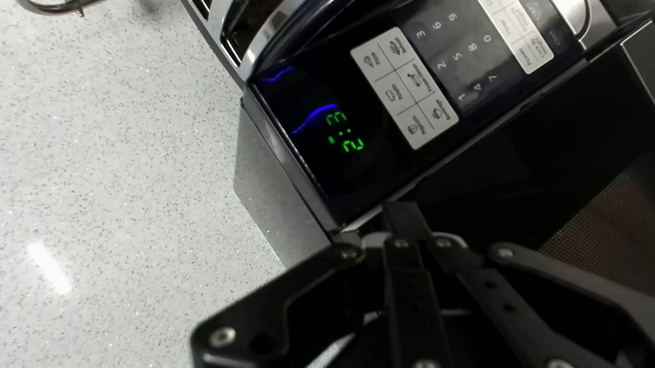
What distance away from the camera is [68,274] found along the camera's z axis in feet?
1.923

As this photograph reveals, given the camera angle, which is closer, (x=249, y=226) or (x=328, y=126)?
(x=328, y=126)

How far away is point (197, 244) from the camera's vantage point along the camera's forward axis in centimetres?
64.8

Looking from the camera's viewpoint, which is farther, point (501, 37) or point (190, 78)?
point (190, 78)

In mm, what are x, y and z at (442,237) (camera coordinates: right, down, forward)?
(39, 18, 130)

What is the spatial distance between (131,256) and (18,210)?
180 millimetres

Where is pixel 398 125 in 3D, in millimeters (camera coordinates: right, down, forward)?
(39, -34, 215)

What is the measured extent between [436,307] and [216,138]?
0.649 metres

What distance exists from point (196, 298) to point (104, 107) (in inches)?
14.18

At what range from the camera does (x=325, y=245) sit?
0.237 metres

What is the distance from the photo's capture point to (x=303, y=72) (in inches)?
8.13

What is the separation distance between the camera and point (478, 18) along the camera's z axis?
0.787ft

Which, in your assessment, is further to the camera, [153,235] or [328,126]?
[153,235]

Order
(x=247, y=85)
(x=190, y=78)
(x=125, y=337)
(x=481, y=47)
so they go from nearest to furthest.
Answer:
1. (x=247, y=85)
2. (x=481, y=47)
3. (x=125, y=337)
4. (x=190, y=78)

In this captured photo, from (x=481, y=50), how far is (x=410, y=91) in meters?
0.059

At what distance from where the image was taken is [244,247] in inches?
26.53

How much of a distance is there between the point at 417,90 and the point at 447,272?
0.139 metres

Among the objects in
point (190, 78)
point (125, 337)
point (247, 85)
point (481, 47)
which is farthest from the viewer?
point (190, 78)

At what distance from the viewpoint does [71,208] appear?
60.0 centimetres

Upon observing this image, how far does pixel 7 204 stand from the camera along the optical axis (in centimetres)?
58.1

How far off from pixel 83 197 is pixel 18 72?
23.0 cm

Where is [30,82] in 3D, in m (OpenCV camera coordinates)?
(-0.489, -0.168, 0.614)

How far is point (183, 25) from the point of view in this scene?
69.7 centimetres
